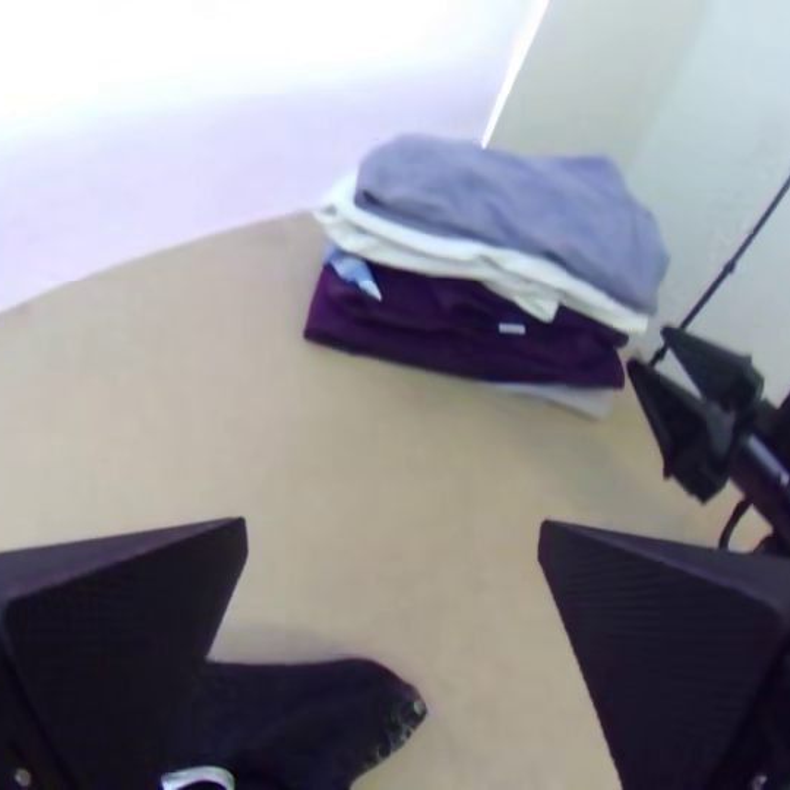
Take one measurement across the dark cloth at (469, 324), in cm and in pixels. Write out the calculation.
Real size ≈ 9.1 cm
Edge pixels: (459, 375), (478, 282)
Size in pixels = √((478 - 459)² + (375 - 282)²) = 95 px
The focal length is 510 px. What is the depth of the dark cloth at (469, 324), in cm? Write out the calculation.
Depth = focal length · real size / size in pixels = 510 · 9.1 / 95 = 48.9 cm
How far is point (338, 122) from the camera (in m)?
0.679
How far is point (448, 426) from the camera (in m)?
0.449
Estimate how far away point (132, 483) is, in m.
0.335
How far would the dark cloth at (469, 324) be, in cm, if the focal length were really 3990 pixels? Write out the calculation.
Depth = focal length · real size / size in pixels = 3990 · 9.1 / 95 = 382.2 cm
